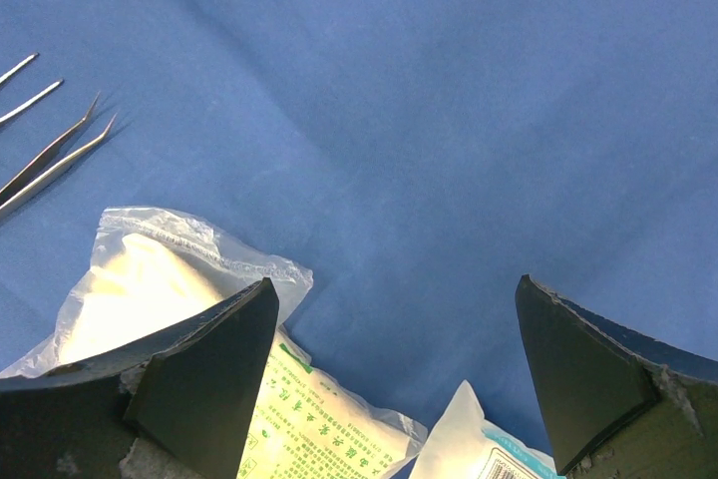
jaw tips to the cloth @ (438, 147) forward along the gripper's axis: 94mm
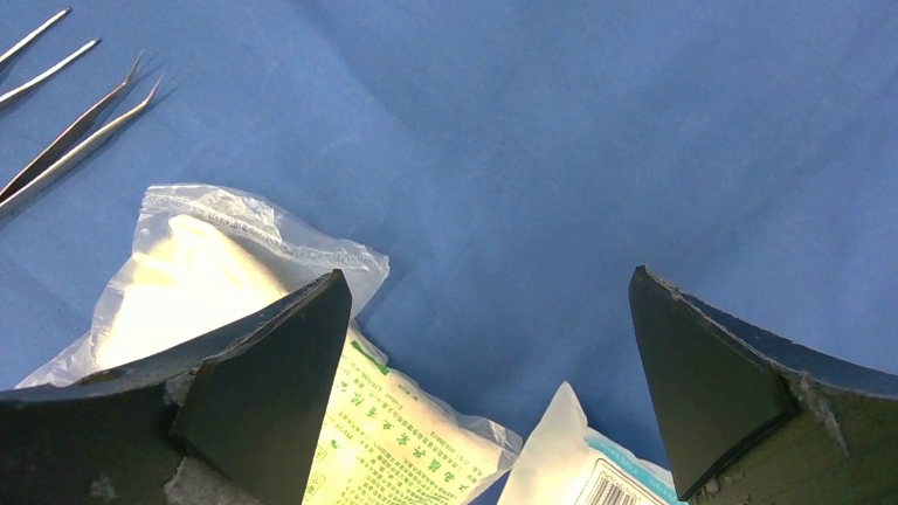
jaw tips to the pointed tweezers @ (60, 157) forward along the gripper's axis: 69mm
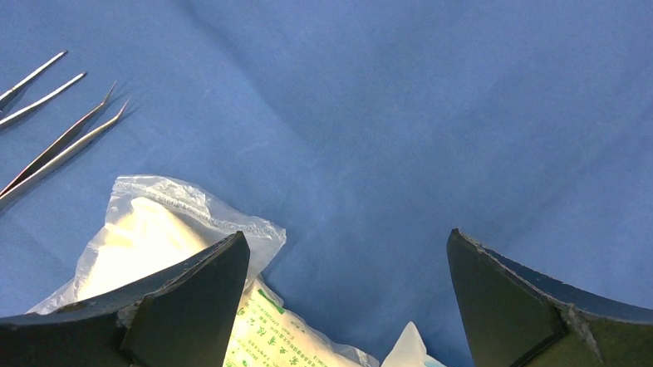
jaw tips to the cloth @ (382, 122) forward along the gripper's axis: 96mm
